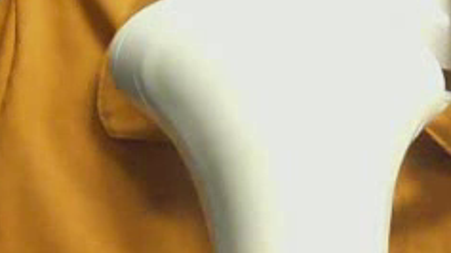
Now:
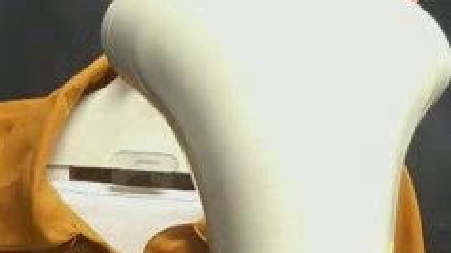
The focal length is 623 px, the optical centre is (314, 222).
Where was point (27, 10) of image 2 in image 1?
out of view
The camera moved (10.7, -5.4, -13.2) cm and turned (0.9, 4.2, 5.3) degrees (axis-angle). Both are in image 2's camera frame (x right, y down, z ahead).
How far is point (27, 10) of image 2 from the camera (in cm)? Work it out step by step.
Match in image 1: out of view, so can't triangulate
Depth ≈ 77.6 cm
